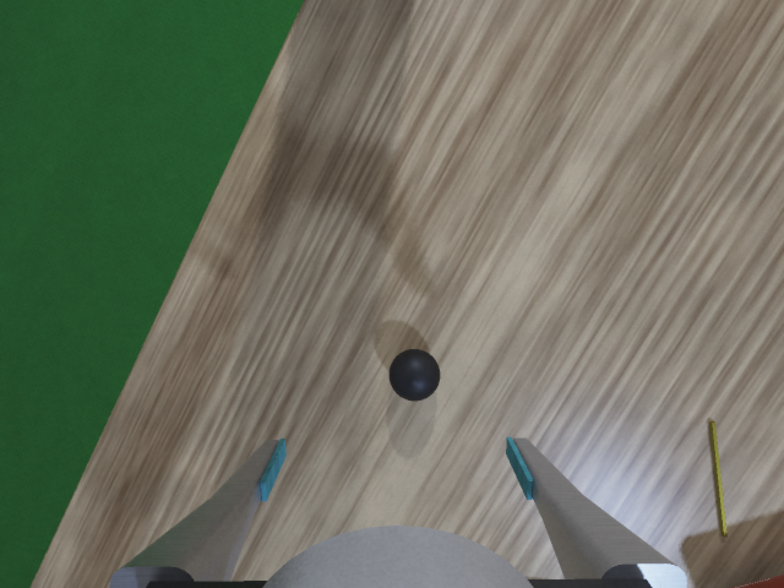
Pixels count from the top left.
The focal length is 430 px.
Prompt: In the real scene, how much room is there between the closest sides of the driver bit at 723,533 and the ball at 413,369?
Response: 151 millimetres

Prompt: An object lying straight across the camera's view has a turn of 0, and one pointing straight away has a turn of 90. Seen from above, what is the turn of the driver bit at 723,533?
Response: 82°

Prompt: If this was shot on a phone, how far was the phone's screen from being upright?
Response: 81°

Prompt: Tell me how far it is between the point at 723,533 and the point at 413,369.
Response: 198 millimetres

